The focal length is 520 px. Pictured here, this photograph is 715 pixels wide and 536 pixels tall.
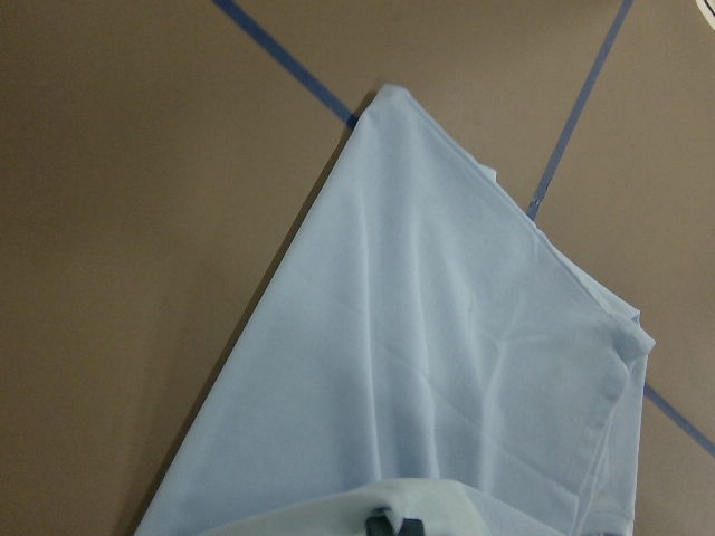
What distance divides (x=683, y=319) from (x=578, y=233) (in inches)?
6.30

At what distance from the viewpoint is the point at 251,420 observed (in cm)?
29.1

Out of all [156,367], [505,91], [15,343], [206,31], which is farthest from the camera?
[505,91]

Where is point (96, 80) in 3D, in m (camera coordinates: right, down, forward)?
(-0.137, -0.100, 0.272)

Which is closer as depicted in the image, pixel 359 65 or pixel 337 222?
pixel 337 222

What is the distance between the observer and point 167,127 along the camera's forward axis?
0.287 metres

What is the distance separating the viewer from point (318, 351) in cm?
31.2

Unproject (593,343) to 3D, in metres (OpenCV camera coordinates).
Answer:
(0.197, 0.061, 0.435)

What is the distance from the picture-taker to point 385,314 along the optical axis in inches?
13.25

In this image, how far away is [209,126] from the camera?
0.986 ft

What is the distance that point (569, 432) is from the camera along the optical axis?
417 millimetres

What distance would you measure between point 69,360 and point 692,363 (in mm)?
532

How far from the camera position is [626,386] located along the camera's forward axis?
0.451 metres

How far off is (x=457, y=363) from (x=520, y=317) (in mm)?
72

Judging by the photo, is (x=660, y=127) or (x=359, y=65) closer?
(x=359, y=65)

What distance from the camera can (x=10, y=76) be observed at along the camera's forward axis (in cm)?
25.7

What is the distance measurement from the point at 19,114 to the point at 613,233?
1.480ft

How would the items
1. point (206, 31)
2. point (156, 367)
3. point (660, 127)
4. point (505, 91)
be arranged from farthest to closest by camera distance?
1. point (660, 127)
2. point (505, 91)
3. point (206, 31)
4. point (156, 367)

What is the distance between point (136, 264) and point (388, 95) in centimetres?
19.6

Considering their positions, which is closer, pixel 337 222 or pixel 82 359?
pixel 82 359

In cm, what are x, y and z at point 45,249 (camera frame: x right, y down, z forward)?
(-15.4, -1.1, 25.5)

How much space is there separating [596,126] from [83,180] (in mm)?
413

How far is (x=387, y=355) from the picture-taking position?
334mm
